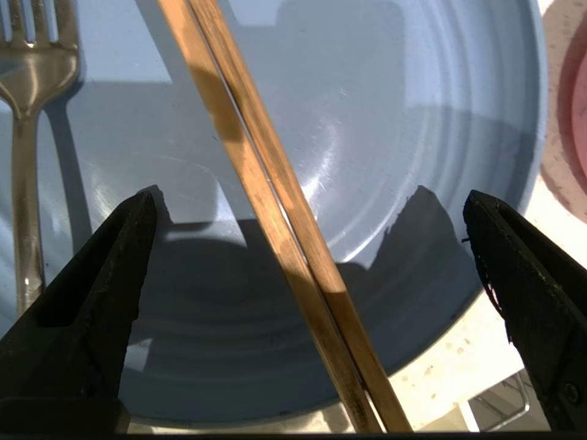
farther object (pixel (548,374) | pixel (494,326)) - Pixel (494,326).
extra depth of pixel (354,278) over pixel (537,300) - 1.9 inches.
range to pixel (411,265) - 5.3 inches.
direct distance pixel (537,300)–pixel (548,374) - 0.6 inches.
